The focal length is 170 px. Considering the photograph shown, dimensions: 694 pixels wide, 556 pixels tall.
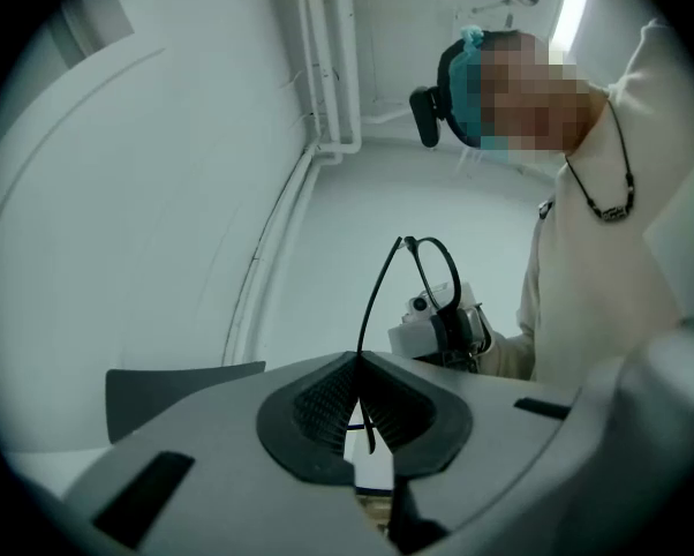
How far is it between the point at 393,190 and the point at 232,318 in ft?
5.028

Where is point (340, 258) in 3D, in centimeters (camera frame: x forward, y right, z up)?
(119.0, -4.4, 13.1)

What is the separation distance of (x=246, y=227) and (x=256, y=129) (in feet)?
1.882

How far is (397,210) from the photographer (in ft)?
4.347

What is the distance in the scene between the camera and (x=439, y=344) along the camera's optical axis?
0.098 m

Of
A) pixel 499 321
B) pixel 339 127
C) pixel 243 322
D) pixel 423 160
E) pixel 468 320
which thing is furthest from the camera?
pixel 423 160

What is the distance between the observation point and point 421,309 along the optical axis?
0.676ft

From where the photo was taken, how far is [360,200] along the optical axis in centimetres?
137.8

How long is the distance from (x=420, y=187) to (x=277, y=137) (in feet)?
4.132

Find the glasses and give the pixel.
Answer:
(372,299)

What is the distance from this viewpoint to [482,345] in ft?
0.543

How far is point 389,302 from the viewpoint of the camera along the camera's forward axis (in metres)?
1.066

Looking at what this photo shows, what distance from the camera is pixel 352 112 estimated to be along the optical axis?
3.426 ft

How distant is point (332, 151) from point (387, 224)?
0.837 m

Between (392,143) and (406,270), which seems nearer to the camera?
(406,270)

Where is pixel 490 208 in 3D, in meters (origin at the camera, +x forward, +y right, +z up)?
(1.309, 1.395, 0.670)

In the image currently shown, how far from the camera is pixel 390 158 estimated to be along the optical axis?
62.78 inches

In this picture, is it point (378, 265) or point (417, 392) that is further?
point (378, 265)
